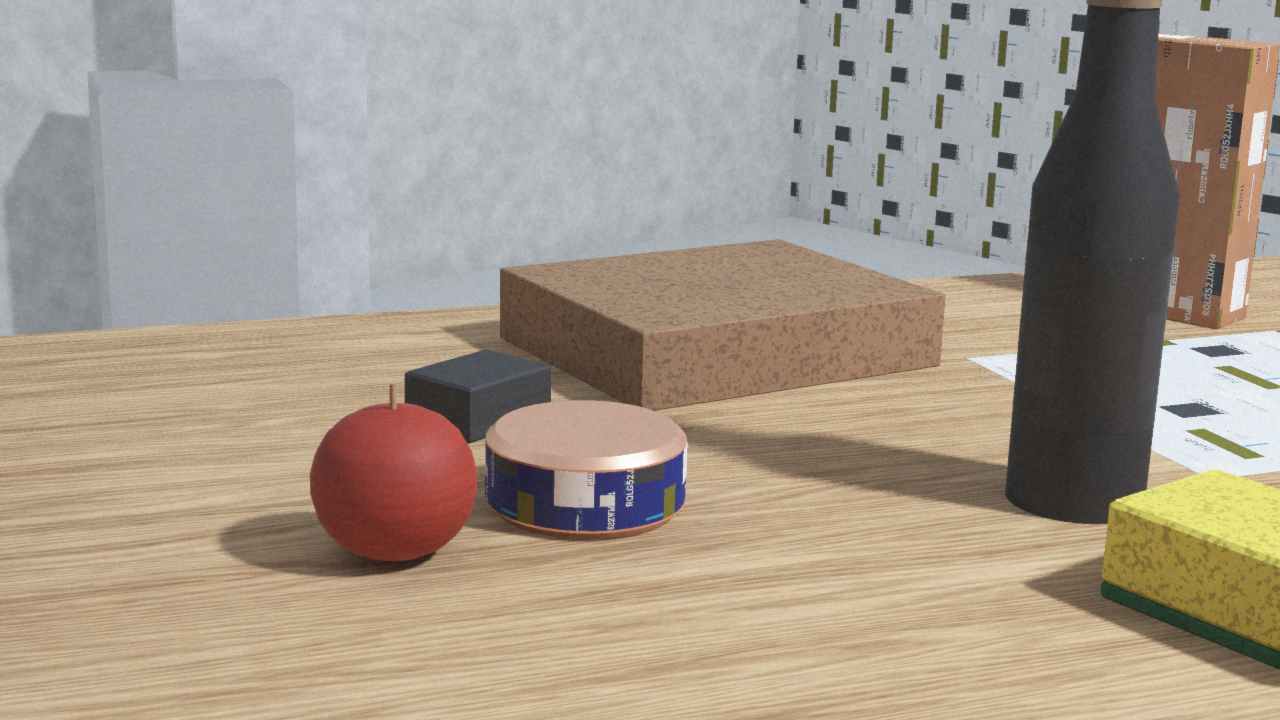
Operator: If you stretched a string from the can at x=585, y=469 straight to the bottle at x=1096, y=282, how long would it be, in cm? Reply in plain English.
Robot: 22.2 cm
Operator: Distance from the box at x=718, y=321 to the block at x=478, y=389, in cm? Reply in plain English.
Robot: Close to 13.9 cm.
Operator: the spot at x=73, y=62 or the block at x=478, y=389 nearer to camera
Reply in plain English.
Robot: The block at x=478, y=389 is nearer the lens.
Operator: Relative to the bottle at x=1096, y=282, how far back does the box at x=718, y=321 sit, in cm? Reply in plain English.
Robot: 17.4 cm more distance.
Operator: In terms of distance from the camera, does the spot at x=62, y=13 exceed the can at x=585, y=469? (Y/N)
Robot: Y.
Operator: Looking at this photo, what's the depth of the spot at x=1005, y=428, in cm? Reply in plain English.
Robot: Estimated at 87.0 cm.
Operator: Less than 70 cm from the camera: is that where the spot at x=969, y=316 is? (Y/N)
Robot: N.
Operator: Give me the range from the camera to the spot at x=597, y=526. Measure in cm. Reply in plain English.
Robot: Around 70.8 cm.
